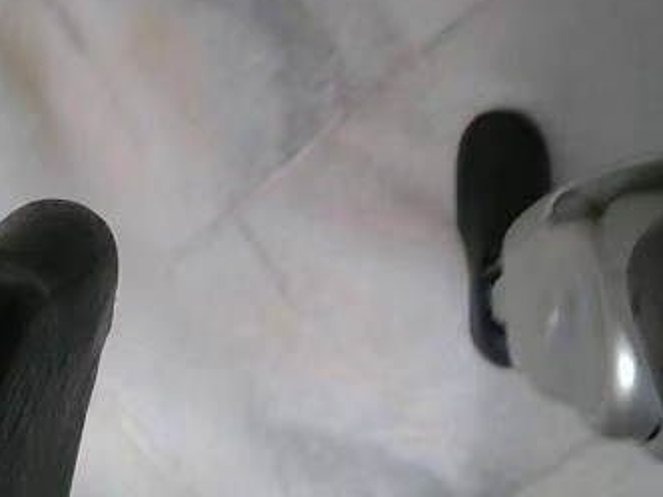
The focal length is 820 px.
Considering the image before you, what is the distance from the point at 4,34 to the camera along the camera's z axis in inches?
25.59

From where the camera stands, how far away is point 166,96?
2.106 feet

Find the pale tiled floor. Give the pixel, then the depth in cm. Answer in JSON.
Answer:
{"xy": [276, 30], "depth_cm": 62.3}

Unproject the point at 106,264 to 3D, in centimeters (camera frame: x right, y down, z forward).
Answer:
(-2.7, 0.2, 9.9)

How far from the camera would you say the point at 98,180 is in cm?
66.1

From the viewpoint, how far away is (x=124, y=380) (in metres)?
0.687

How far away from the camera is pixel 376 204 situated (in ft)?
2.088

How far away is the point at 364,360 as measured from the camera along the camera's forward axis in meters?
0.659

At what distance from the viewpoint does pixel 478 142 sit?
0.608 meters

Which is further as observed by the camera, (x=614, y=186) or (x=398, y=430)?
(x=398, y=430)

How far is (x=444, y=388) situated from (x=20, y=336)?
0.603 metres

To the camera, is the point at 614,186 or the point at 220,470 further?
the point at 220,470

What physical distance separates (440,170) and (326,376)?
0.189 m

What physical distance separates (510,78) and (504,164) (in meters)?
0.067

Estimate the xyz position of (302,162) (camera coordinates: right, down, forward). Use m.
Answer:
(-0.023, -0.068, 0.638)

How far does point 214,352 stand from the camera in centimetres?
67.3

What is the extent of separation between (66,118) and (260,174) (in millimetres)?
167

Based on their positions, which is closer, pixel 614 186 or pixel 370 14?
pixel 614 186
